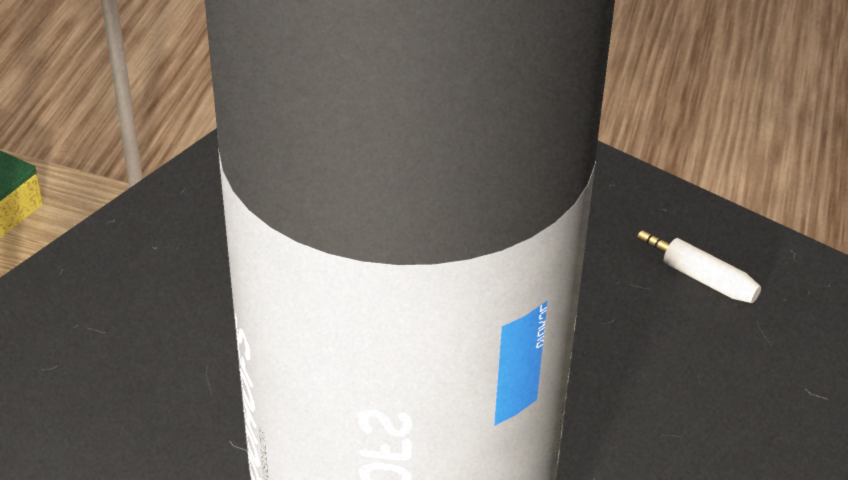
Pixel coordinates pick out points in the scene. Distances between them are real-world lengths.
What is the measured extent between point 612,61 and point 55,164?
44.3cm

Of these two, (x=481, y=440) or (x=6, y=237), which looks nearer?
(x=481, y=440)

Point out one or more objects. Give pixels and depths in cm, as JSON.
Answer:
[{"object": "plug", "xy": [706, 268], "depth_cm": 52.7}]

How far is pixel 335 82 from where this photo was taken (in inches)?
11.11

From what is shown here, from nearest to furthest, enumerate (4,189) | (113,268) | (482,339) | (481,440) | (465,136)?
(465,136) < (482,339) < (481,440) < (113,268) < (4,189)

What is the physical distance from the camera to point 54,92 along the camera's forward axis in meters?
1.133

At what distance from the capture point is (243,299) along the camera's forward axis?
0.350m

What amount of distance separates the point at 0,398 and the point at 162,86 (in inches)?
26.78

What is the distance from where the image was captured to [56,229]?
1.006 m

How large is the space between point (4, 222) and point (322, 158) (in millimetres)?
745

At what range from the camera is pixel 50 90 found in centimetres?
113.5

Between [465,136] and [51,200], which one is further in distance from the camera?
[51,200]

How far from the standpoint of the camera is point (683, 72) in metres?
1.168

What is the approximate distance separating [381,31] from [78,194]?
0.797m

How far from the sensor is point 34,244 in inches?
39.13

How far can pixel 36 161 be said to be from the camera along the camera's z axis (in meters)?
1.060

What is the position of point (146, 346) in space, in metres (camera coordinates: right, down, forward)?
(-0.096, 0.037, 0.505)

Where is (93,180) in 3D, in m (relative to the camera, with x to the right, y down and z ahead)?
(-0.235, -0.042, 1.045)
